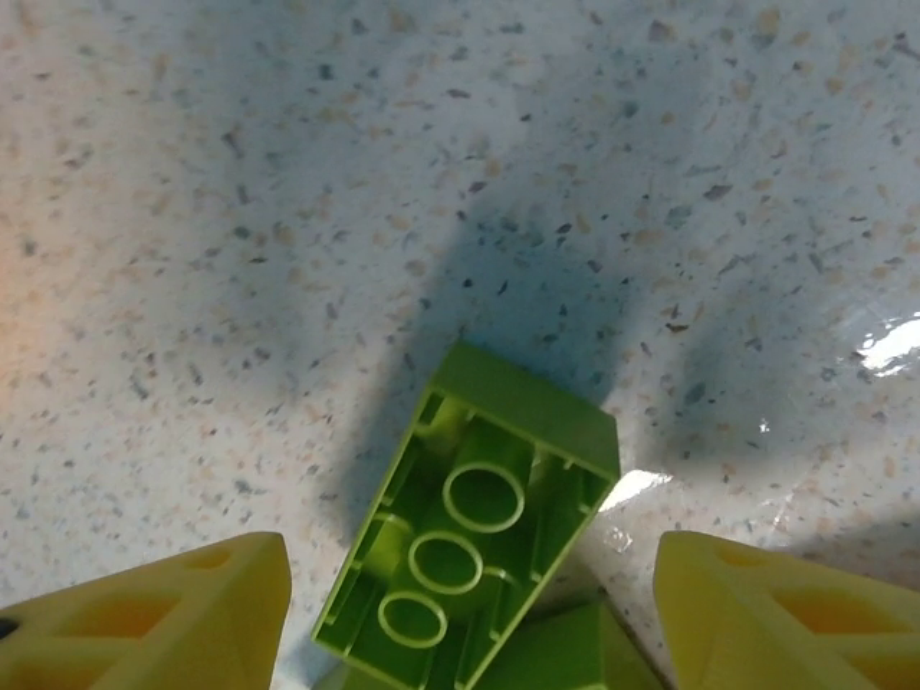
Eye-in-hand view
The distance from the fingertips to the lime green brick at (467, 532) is 0.004 meters.
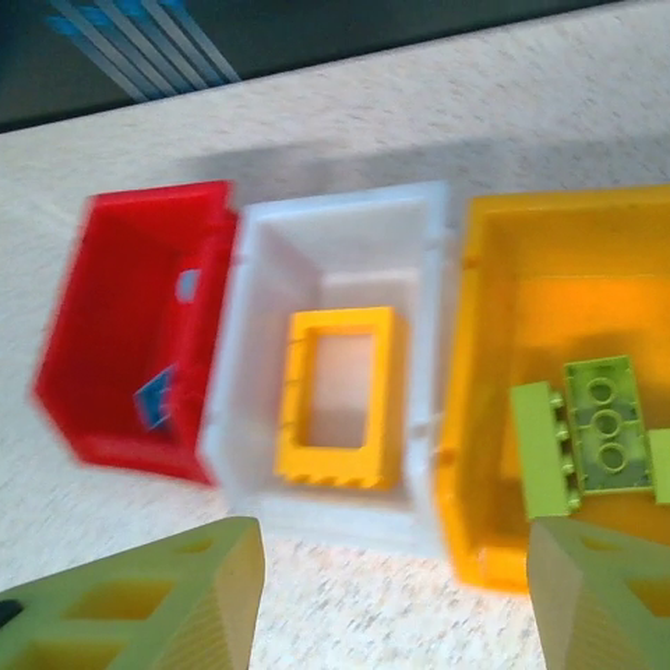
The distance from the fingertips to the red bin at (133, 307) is 0.358 meters.
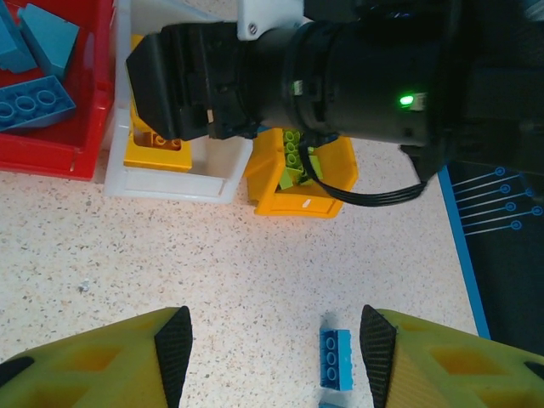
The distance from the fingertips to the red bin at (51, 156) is 0.238 meters.
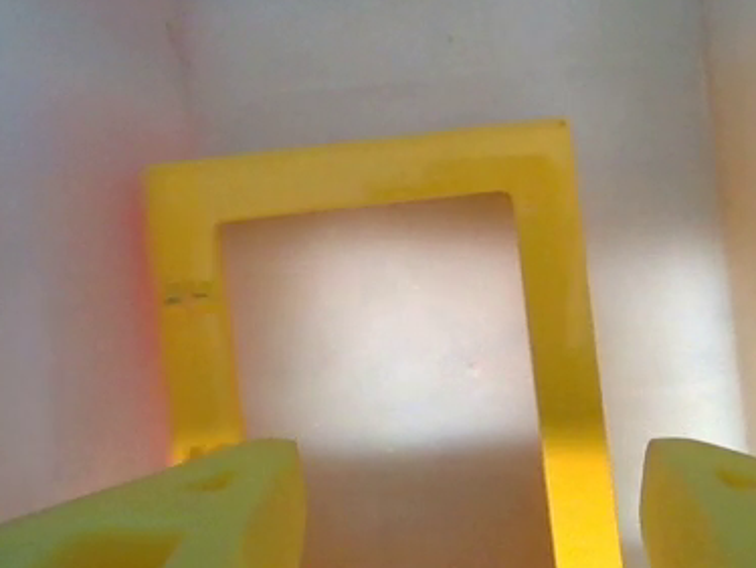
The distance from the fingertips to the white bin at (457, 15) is 0.088 meters.
